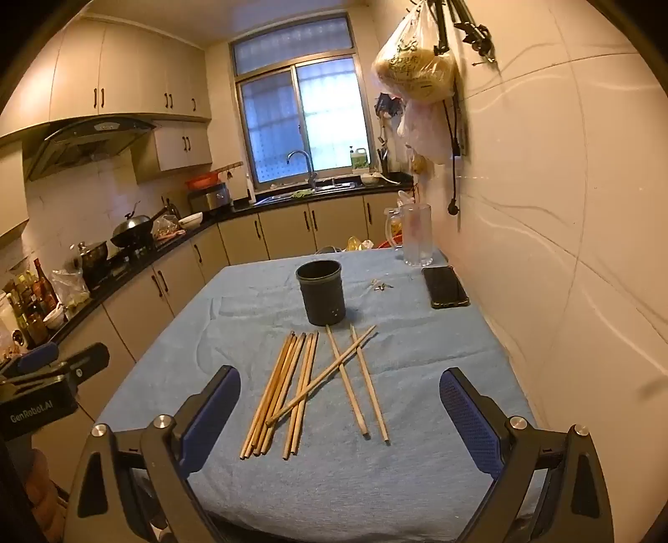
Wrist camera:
**The phone @ (x=446, y=291) or the dark cup @ (x=323, y=280): which one is farther away from the camera?
Options: the phone | the dark cup**
the phone

**What's the dark cup @ (x=323, y=280)'s width?
Options: 102 millimeters | 70 millimeters | 48 millimeters | 150 millimeters**
70 millimeters

**What is the real-world size of the dark cup @ (x=323, y=280) at its longest?
Options: 121 millimeters | 419 millimeters | 277 millimeters | 183 millimeters**
121 millimeters

